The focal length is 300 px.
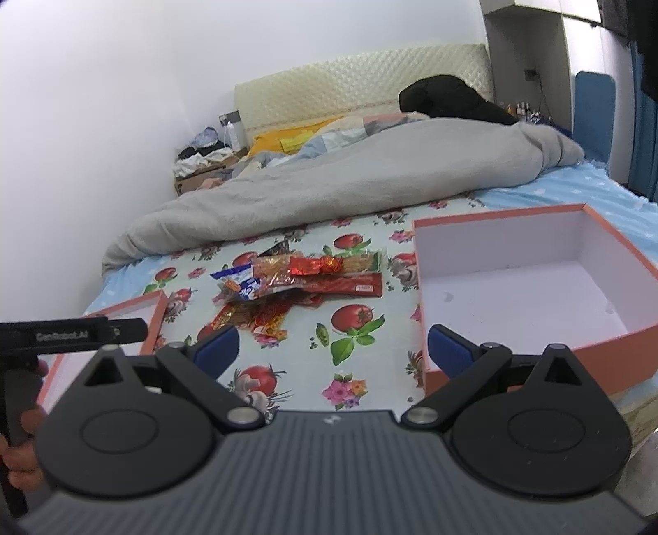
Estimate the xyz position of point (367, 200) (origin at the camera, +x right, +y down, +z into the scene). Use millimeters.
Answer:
(86, -135, 771)

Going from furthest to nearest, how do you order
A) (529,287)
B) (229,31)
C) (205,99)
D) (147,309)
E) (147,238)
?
(205,99)
(229,31)
(147,238)
(147,309)
(529,287)

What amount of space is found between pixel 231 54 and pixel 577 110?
7.815ft

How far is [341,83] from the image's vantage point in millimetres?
1818

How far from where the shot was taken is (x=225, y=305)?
0.576 meters

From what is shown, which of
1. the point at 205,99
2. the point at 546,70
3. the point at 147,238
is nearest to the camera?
the point at 147,238

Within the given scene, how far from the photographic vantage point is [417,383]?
1.146 feet

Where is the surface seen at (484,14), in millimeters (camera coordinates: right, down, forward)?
(1030, -1635, 1408)

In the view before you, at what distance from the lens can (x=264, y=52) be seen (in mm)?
1791

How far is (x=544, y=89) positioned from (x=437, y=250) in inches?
79.41

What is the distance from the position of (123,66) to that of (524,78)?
2.671 metres

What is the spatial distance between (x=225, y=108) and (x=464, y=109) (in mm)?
1726

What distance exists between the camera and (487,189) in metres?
0.769

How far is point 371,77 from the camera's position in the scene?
1780 mm

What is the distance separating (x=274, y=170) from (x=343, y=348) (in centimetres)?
79.4

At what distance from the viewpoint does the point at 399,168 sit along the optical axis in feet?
2.662

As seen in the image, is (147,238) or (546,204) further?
(147,238)

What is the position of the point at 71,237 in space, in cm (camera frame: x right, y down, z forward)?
(-115.9, -6.9, 97.5)

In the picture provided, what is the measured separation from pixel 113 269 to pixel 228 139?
150.0 cm

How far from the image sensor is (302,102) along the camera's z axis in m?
1.895

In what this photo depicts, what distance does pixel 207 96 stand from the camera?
1973 mm

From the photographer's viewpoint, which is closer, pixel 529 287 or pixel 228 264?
pixel 529 287

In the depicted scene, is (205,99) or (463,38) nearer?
(463,38)
